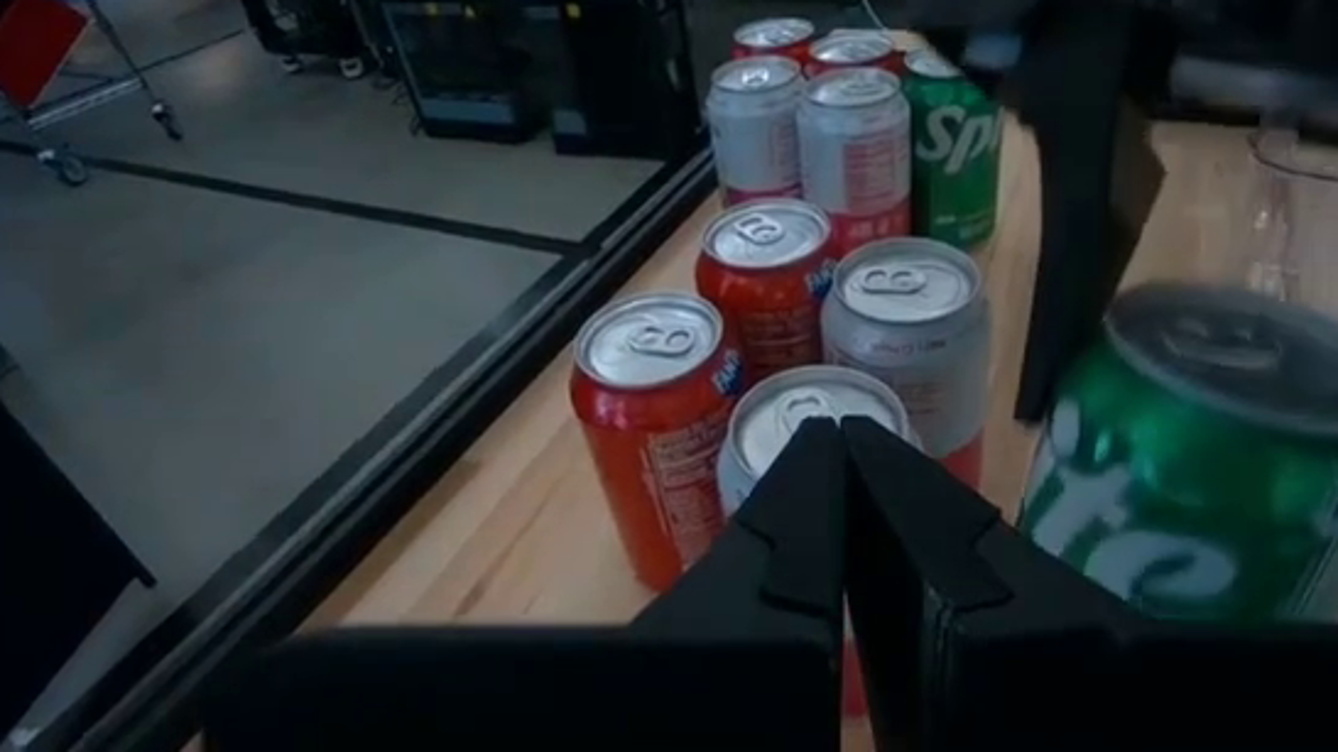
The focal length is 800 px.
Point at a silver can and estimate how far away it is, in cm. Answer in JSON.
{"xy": [753, 99], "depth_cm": 46.6}
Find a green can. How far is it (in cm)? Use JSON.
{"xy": [1216, 486], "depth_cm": 13.7}
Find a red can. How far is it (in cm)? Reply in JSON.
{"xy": [660, 376], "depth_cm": 27.1}
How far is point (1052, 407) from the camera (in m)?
0.169
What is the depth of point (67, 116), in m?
3.723
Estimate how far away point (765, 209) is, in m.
0.352
